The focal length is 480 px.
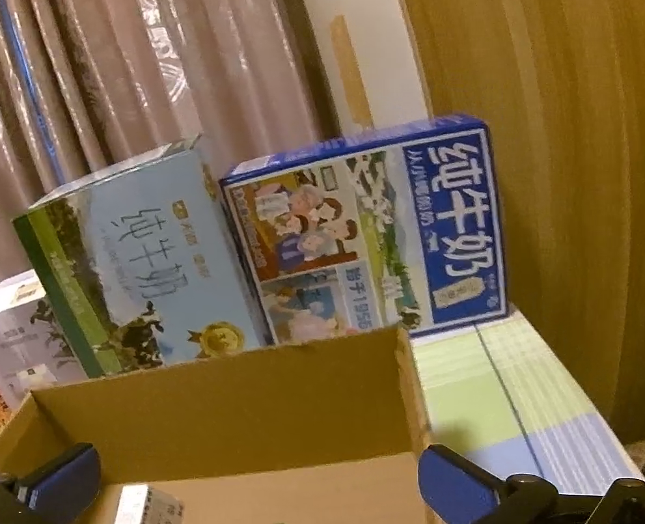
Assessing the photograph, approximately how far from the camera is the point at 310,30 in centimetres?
125.5

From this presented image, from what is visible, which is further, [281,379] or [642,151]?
[642,151]

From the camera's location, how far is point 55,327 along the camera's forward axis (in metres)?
0.468

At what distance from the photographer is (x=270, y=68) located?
1291 millimetres

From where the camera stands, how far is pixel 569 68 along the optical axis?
0.551 metres

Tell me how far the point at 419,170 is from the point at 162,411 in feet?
1.094

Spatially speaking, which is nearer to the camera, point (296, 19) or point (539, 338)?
point (539, 338)

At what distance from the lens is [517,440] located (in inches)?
14.74

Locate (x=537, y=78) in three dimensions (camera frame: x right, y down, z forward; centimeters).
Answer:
(27.9, -24.1, 55.3)

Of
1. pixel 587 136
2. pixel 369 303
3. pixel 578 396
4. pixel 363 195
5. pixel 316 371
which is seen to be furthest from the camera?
pixel 587 136

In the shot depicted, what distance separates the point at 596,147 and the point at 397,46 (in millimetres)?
302

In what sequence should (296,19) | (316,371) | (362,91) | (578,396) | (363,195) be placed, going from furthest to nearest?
(296,19), (362,91), (363,195), (578,396), (316,371)

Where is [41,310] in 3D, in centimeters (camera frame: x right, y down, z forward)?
(-29.9, 4.5, 45.9)

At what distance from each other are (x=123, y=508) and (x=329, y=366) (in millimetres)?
180

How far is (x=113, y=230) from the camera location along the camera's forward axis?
44.1 cm

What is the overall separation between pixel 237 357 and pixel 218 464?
0.122 m

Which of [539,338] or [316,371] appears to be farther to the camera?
[539,338]

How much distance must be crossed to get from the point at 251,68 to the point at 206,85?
0.449 ft

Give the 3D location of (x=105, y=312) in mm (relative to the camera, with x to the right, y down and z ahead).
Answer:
(-226, 49, 471)

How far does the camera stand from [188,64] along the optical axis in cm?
122.9

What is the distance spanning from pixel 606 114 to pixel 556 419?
440mm

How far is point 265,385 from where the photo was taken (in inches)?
14.23

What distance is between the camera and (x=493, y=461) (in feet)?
1.182
